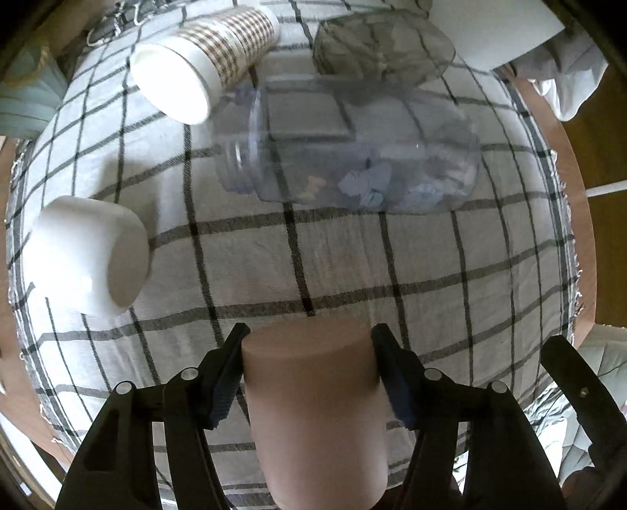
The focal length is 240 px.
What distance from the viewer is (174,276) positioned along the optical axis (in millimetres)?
134

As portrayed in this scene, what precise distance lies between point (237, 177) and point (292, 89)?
0.144ft

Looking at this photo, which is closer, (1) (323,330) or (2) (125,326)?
(1) (323,330)

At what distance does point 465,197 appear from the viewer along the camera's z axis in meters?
0.101

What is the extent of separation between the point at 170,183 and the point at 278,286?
9.9 cm

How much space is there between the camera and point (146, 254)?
0.123 metres

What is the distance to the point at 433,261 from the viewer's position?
0.492ft

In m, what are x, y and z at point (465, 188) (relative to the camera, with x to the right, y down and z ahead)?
(0.076, -0.038, 0.097)

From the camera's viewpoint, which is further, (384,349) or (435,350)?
(435,350)

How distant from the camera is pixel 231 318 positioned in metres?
0.138

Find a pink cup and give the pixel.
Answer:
(313,408)

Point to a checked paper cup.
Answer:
(203, 67)

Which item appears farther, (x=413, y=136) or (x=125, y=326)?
(x=125, y=326)

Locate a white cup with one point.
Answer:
(89, 255)

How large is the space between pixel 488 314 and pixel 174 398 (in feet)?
0.697

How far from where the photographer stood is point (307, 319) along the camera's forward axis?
13.3 centimetres

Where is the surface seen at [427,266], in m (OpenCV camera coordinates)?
(0.079, 0.000, 0.150)

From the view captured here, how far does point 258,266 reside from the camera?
13.9 centimetres

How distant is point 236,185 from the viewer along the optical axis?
9.9cm

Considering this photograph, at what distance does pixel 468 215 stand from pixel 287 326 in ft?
0.507

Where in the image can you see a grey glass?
[376,43]

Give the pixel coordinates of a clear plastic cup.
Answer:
(353, 157)
